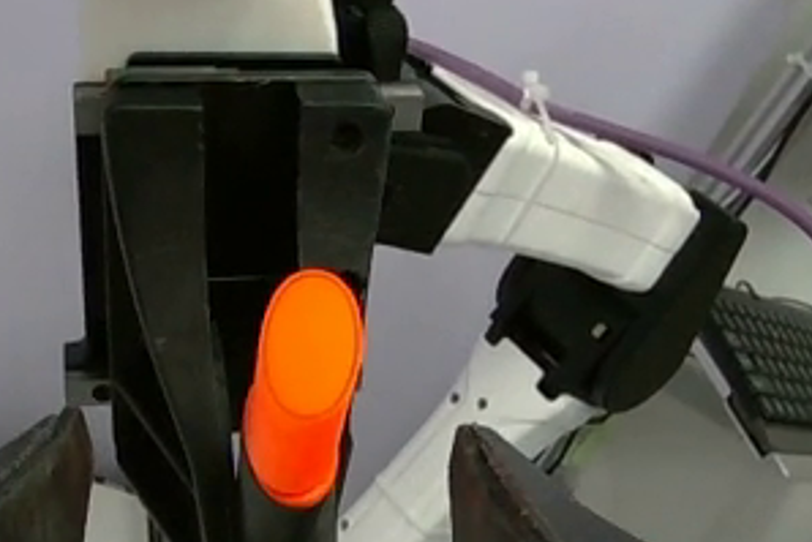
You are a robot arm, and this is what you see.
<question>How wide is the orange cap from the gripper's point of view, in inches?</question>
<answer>0.6</answer>
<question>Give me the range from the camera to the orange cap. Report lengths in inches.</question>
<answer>6.7</answer>
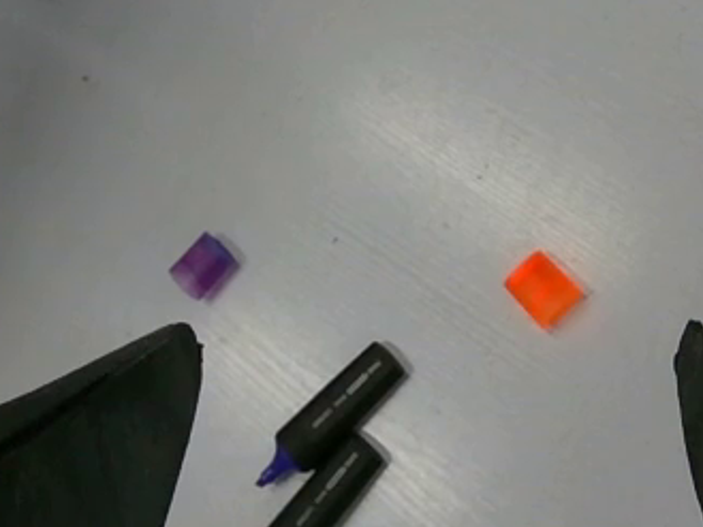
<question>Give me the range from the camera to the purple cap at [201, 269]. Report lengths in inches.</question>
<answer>18.6</answer>
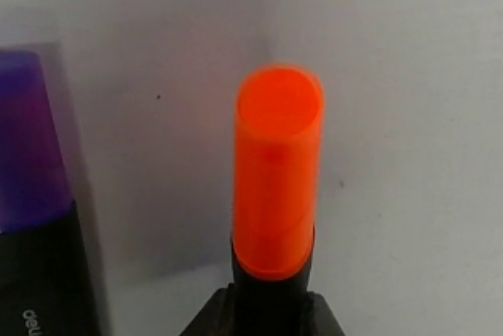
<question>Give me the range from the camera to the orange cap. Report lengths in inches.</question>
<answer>4.3</answer>
